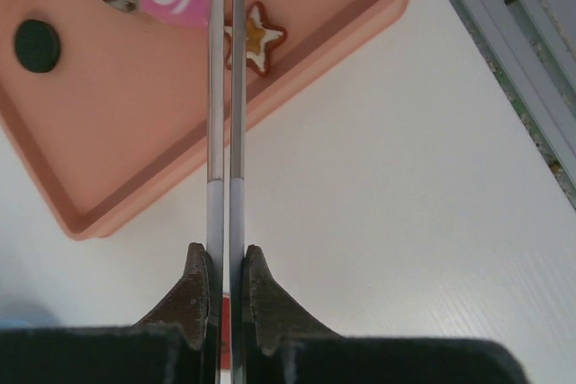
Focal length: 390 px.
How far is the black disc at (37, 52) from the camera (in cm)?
33.8
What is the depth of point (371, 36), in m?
0.283
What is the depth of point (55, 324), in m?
0.444
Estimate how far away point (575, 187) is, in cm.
28.2
